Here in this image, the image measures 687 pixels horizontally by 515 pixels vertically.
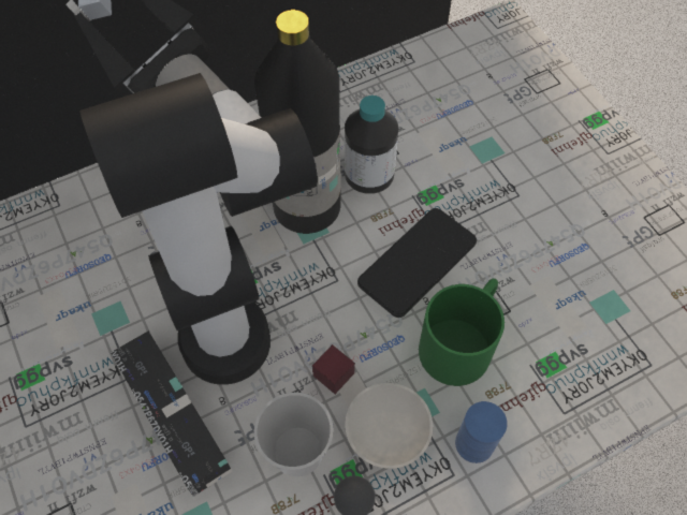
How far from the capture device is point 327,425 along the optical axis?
0.777 meters

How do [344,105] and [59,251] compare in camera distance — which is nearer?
[59,251]

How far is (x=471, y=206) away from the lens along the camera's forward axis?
0.989 meters

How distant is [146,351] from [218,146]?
403mm

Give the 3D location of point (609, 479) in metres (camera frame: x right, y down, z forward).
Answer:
(0.589, 0.491, 1.693)

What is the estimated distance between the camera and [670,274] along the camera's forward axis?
939 millimetres

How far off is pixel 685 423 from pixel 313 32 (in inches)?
48.26

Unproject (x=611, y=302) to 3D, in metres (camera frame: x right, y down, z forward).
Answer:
(0.323, 0.054, 0.920)

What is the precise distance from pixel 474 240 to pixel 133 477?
485 mm

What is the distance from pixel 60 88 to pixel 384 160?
50.6 centimetres

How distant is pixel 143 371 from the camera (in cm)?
83.6

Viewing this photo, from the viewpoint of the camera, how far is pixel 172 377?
2.734 feet

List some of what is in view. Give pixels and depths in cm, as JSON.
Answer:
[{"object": "bowl", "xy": [389, 425], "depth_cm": 84.1}, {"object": "cube", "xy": [333, 369], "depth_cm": 84.2}, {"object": "bottle", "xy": [370, 146], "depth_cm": 91.6}]

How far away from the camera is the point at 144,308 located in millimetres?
917

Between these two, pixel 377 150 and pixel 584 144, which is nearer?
pixel 377 150

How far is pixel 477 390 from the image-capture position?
34.07 inches

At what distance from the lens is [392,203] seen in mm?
992

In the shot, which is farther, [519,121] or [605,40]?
[605,40]
